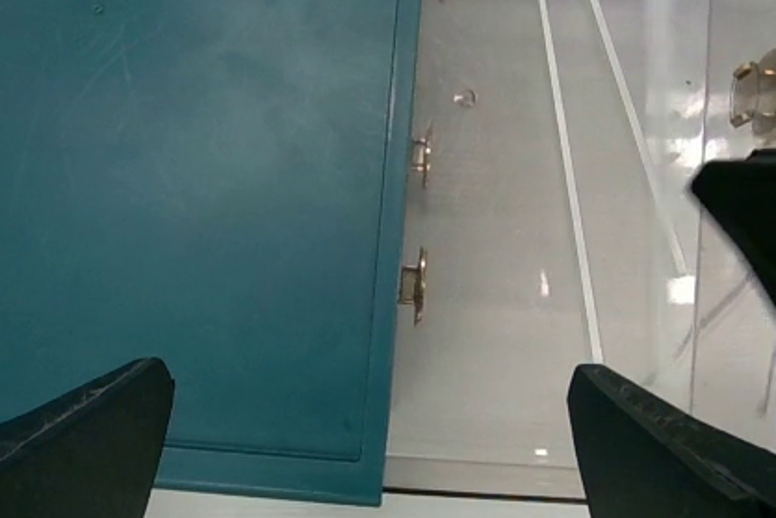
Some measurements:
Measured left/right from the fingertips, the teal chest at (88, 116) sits 10 cm to the left.
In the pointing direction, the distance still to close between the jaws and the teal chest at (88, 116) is 13 cm.
